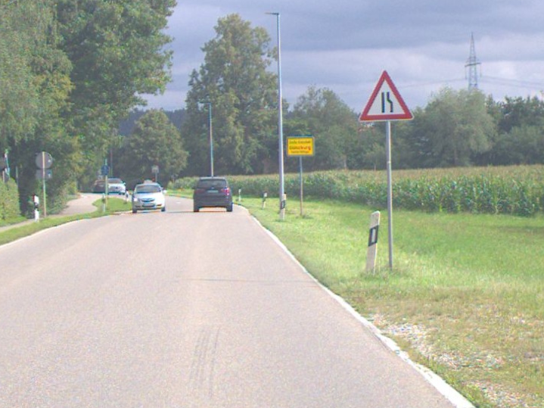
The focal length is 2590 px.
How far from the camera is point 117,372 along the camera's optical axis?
19.6m

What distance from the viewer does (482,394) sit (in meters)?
18.0

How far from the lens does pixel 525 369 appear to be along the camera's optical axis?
20503 millimetres

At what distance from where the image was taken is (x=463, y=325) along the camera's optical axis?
2535 cm

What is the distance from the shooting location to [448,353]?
2204cm

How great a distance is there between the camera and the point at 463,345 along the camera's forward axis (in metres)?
22.7

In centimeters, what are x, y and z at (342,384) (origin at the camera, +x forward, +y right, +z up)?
(1873, 51, -129)

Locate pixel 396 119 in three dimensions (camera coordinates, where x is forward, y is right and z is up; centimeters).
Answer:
(3792, 182, 121)

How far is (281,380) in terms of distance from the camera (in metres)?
18.9

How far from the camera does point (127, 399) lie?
56.6 ft

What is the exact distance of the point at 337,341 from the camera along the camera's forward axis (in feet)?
77.3
